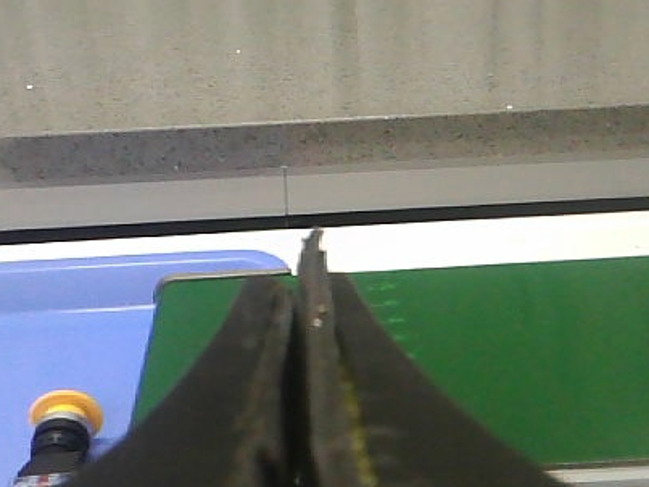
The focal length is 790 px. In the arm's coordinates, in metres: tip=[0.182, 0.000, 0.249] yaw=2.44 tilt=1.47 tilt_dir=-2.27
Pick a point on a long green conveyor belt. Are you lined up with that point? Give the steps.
Long green conveyor belt: at (638, 357)
Where the gripper would land if lowered vertically: below the picture
Error right in the picture ≈ 0.160 m
Error up in the picture ≈ 0.198 m
Picture right, in the arm's axes = (cos(yaw), sin(yaw)) = (cos(2.44), sin(2.44)) = (-0.764, 0.645)
Picture up, in the arm's axes = (-sin(yaw), cos(yaw)) = (-0.645, -0.764)
Move = error right * picture right + error up * picture up = 0.160 * (-0.764, 0.645) + 0.198 * (-0.645, -0.764) = (-0.250, -0.048) m
Target = tip + move = (0.182, 0.000) + (-0.250, -0.048) = (-0.068, -0.048) m
Length of the move = sqrt((-0.250)^2 + (-0.048)^2) = 0.255 m
Lined up (within 0.02 m)? 0.255 >= 0.02, so no
